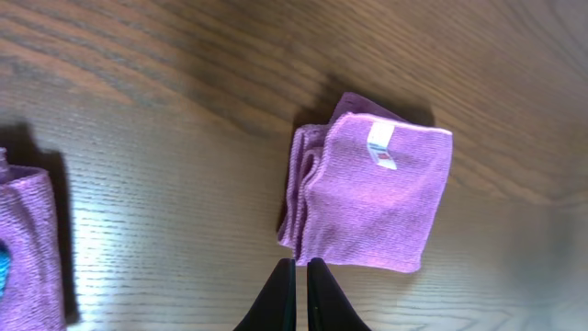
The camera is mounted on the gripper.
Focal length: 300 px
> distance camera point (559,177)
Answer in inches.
17.5 inches
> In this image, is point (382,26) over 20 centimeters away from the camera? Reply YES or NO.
YES
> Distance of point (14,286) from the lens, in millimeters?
156 millimeters
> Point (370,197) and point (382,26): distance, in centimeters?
15.0 centimeters
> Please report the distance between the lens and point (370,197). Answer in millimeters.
246 millimeters
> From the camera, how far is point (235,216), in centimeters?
23.6 centimeters
